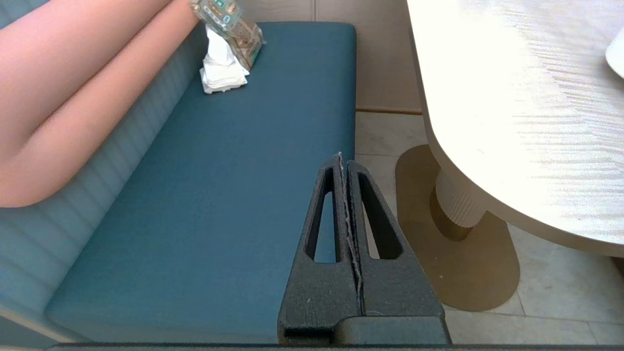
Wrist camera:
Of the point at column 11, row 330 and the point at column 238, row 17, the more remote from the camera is the point at column 238, row 17.
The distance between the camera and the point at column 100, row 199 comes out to 0.711 meters.
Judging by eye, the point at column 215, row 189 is 0.734 meters from the camera.
